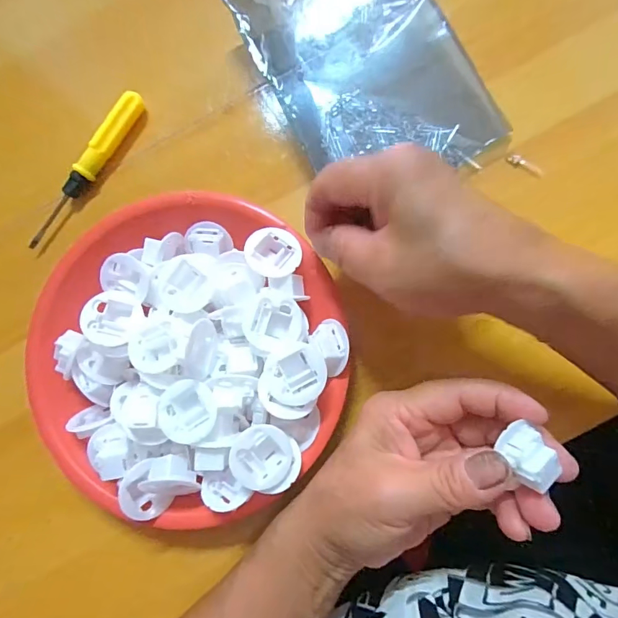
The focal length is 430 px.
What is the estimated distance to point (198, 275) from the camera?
0.809 feet

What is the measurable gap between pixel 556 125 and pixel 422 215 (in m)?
0.181

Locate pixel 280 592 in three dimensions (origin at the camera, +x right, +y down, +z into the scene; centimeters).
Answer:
(-1.4, 14.5, 21.9)

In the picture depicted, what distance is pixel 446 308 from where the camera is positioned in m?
0.181

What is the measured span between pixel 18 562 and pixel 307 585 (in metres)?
0.196

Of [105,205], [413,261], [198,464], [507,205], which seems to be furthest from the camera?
[105,205]

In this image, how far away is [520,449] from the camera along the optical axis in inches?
7.41

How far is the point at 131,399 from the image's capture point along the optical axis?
0.243 meters

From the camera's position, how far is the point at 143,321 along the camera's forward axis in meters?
0.244

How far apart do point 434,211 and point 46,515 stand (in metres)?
0.306

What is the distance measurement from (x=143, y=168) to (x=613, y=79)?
1.054 feet

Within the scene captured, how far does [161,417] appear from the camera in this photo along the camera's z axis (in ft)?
0.757

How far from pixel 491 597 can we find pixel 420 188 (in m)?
0.219

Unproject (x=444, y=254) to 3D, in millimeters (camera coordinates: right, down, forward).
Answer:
(54, -21, 170)

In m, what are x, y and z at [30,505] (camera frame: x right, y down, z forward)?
(-0.186, 0.131, 0.287)

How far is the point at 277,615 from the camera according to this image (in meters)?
0.220

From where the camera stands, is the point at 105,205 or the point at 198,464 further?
the point at 105,205

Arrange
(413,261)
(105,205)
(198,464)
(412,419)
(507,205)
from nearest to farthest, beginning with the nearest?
(413,261)
(412,419)
(198,464)
(507,205)
(105,205)

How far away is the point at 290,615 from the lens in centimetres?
22.3

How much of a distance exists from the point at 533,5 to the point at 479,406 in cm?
28.0

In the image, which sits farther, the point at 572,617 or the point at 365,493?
the point at 572,617

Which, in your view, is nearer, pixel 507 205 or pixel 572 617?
pixel 572 617

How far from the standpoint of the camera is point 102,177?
30.2cm
